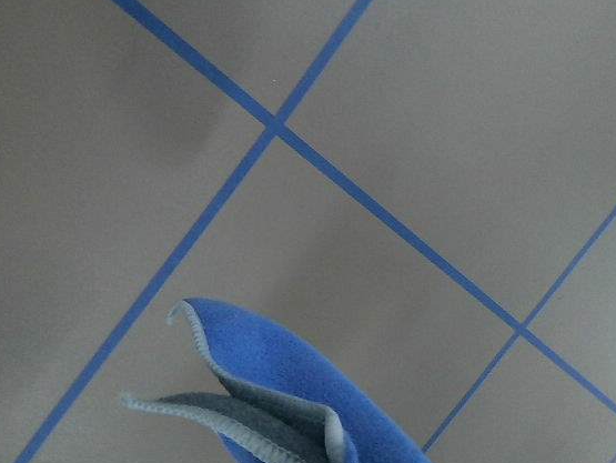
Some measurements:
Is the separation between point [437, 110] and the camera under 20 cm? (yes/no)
no
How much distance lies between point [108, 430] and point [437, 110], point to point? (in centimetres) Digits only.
39.1
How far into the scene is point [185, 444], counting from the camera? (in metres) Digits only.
0.472
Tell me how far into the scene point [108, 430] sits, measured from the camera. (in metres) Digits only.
0.434
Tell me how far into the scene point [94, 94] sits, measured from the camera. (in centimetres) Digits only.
33.8
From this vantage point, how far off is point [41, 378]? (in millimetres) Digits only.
394
